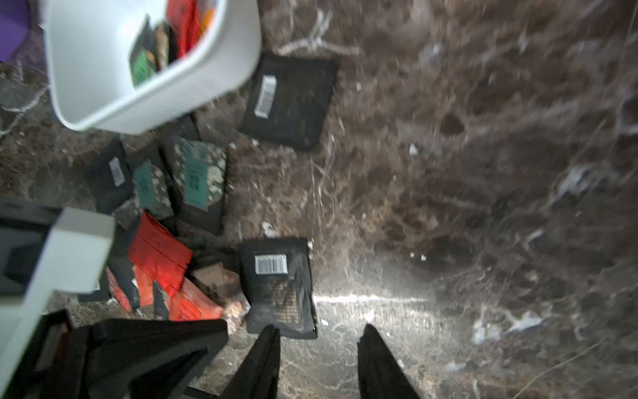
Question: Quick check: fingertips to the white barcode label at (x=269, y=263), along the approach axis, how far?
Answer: About 4.4 inches

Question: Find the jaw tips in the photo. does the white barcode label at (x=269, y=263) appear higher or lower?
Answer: Higher

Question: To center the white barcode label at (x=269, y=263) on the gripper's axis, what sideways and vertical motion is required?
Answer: Left: 1.9 inches and down: 2.4 inches

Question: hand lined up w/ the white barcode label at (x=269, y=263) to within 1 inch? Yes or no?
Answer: No

